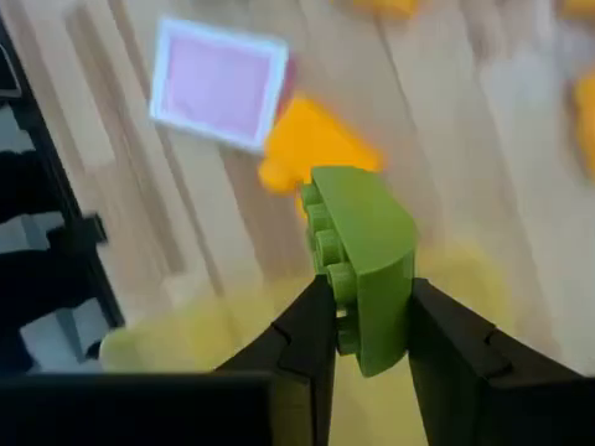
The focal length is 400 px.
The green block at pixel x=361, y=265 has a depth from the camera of 8.5 cm.
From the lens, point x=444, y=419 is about 7.2 cm away.
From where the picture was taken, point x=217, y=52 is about 25.7 cm away.
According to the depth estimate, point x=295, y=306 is 8.5 cm from the camera.
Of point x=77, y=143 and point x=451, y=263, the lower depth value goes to point x=451, y=263.
